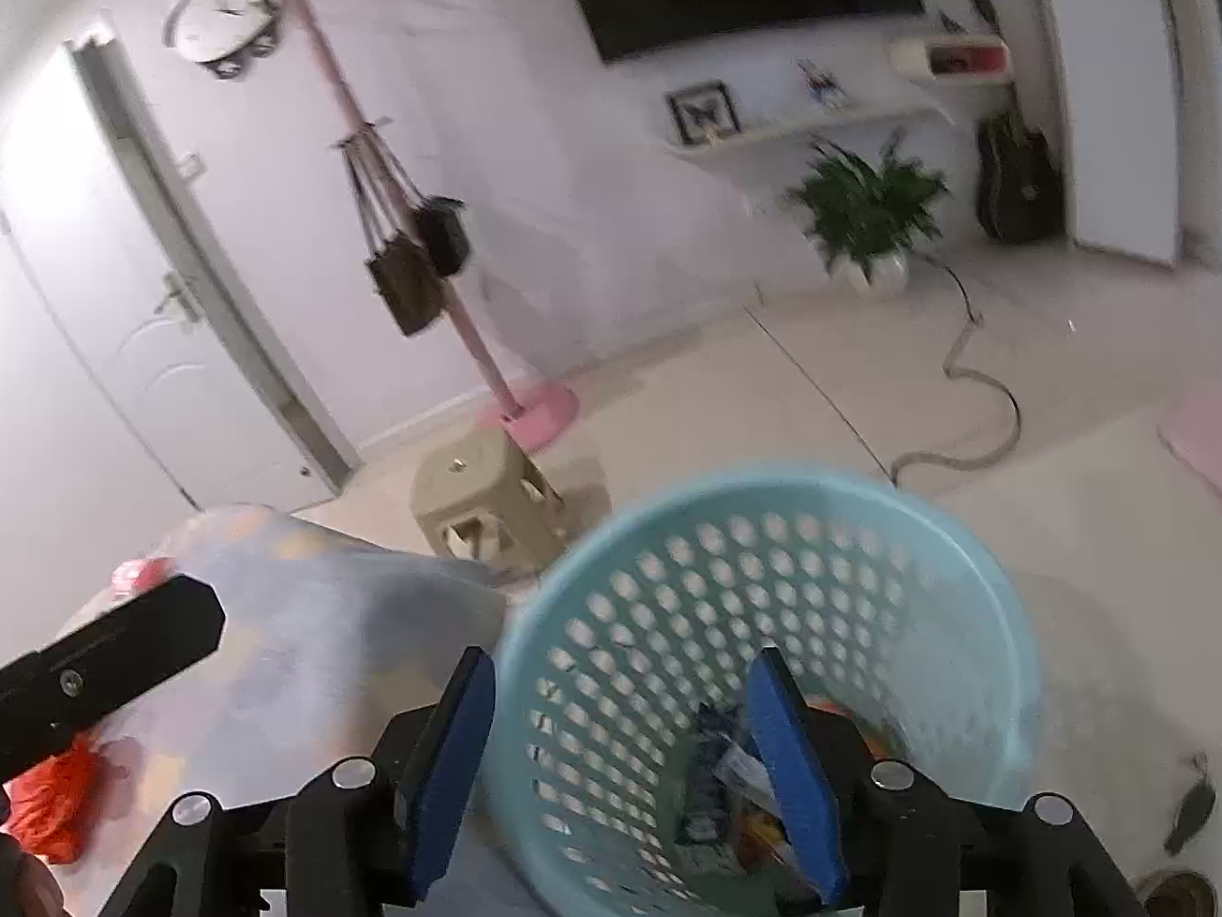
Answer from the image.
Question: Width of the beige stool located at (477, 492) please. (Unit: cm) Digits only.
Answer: 28.6

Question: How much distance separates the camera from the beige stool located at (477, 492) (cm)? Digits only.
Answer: 110.9

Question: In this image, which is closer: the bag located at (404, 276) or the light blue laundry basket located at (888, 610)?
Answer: light blue laundry basket

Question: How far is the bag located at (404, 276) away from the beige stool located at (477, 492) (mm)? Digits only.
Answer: 625

